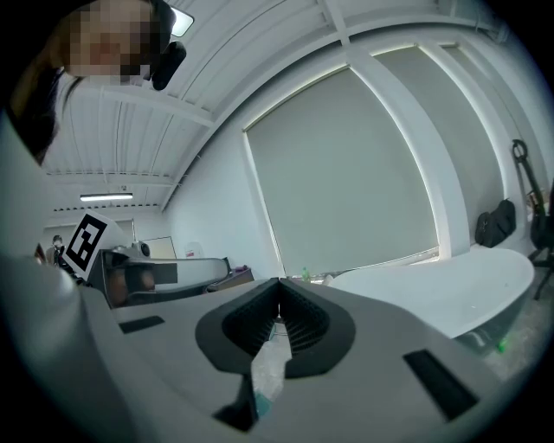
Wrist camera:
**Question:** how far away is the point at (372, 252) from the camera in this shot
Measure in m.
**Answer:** around 1.002 metres

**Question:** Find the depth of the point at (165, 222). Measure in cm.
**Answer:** around 352.7 centimetres

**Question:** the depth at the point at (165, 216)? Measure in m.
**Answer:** around 3.542 metres

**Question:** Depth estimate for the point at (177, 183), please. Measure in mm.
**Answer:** around 2617 millimetres

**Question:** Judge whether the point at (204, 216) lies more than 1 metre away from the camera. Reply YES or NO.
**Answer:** YES

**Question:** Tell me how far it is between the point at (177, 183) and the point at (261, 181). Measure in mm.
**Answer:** around 2479 millimetres

